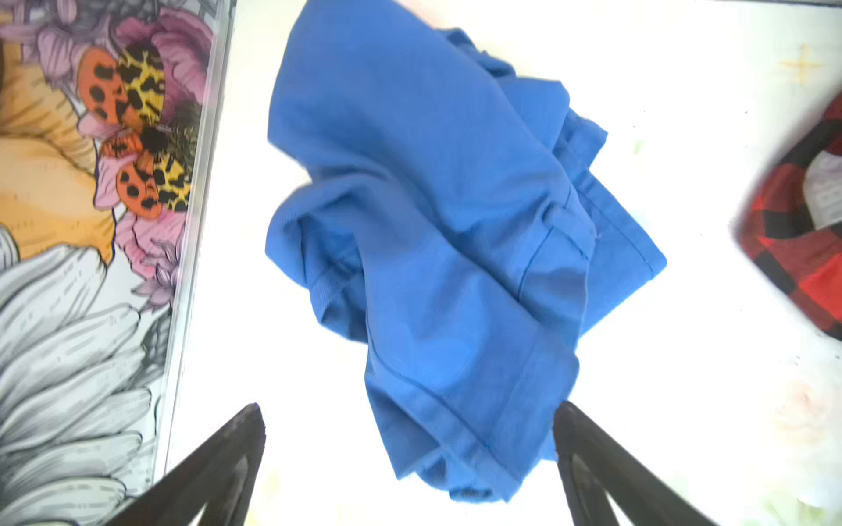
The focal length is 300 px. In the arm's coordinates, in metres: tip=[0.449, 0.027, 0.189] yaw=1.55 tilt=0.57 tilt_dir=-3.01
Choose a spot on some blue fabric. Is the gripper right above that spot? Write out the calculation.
Blue fabric: at (433, 229)
Spot straight below the gripper: (421, 359)
Error right in the picture ≈ 0.007 m
Error up in the picture ≈ 0.074 m
Picture right, in the arm's axes = (cos(yaw), sin(yaw)) = (cos(1.55), sin(1.55)) = (0.021, 1.000)
Picture up, in the arm's axes = (-sin(yaw), cos(yaw)) = (-1.000, 0.021)
Move = error right * picture right + error up * picture up = 0.007 * (0.021, 1.000) + 0.074 * (-1.000, 0.021) = (-0.074, 0.009) m
New position = tip + move = (0.449, 0.027) + (-0.074, 0.009) = (0.375, 0.036) m
Length of the move = sqrt((-0.074)^2 + 0.009^2) = 0.075 m
Lined up (within 0.02 m)? 0.075 >= 0.02, so no
